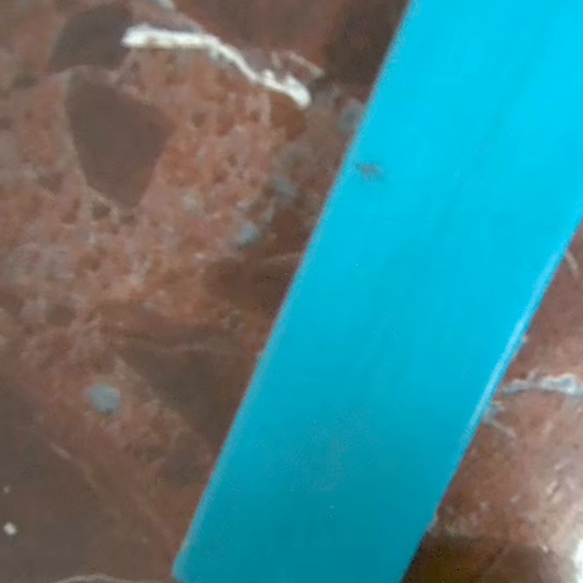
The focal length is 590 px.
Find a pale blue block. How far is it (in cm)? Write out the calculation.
Location: (537, 33)
Edges: (317, 226), (525, 329)
Apparent span = √((525 − 317)² + (329 − 226)²) = 232 px
Real span ≈ 2.9 cm
Depth = focal length × real span / apparent span = 590 × 2.9 / 232 = 7.4 cm
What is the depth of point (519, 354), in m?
0.090
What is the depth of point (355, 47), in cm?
8.3
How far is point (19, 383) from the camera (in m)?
0.092
